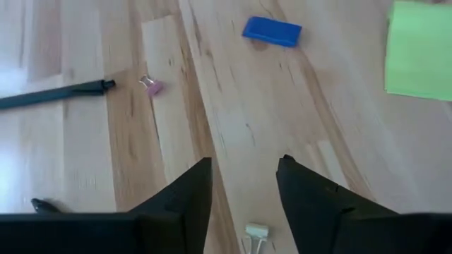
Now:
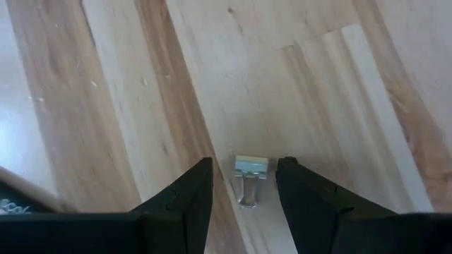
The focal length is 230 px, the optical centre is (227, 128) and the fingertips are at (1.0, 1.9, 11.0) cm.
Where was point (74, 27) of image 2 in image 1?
[147, 126]
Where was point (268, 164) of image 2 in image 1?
[268, 230]
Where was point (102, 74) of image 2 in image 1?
[161, 157]
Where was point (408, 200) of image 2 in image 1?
out of view
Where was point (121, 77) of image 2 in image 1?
[173, 161]
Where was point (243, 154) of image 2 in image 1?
[251, 222]
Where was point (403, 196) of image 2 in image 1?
out of view
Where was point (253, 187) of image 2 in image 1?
[257, 246]
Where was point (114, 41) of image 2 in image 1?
[171, 137]
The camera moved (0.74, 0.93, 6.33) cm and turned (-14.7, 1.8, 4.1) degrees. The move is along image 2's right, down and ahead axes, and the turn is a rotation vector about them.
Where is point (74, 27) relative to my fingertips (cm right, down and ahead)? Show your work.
Match in image 1: (147, 126)
Lens distortion: small
Corrected for the turn = (147, 126) rotated by (14.7, -1.8, -4.1) degrees = (134, 72)
Disparity in x = 134 − 74 = 60 px
Pixels from centre = 134 − 227 = -93 px
Depth = (focal length × move right − pixels from centre × move ahead) / disparity = (230 × 0.74 − (-93) × 6.33) / 60 = (170.2 − (-588.69)) / 60 = 758.89 / 60 = 12.6 cm
Right of the camera ≈ -8.5 cm
Down from the camera ≈ -5.7 cm
From the fingertips = (right, down, depth) − fingertips = (-8.5, -5.7, 12.6) − (1.0, 1.9, 11.0) = (-9.5, -7.6, 1.6) cm
Would the fingertips close on that exact spot? no
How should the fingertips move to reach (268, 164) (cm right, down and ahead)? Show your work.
Match in image 1: (268, 230)
Lens distortion: small
Corrected for the turn = (268, 230) rotated by (14.7, -1.8, -4.1) degrees = (262, 162)
Disparity in x = 262 − 268 = -6 px, too small to triangulate
Depth ≈ 11.0 cm
Right of the camera = (x − centre x) × depth / focal length = (268 − 227) × 11.0 / 230 = 2.0 cm
Down from the camera = (y − centre y) × depth / focal length = (164 − 128) × 11.0 / 230 = 1.7 cm
From the fingertips = (right, down, depth) − fingertips = (2.0, 1.7, 11.0) − (1.0, 1.9, 11.0) = (1.0, -0.2, 0.0) cm
Would the fingertips close on that exact spot? yes
